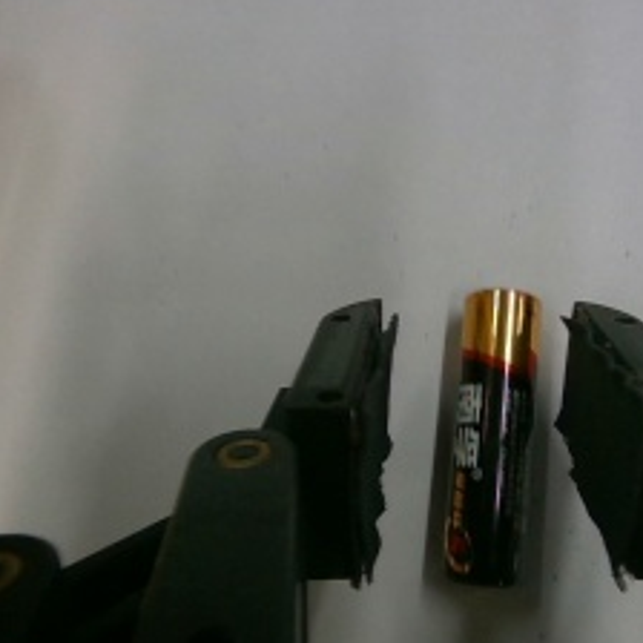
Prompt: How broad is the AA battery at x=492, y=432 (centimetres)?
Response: 1.3 centimetres

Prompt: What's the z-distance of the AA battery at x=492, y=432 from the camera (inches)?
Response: Somewhere near 4.1 inches.

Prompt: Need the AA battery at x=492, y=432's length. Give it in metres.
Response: Estimated 0.050 metres.

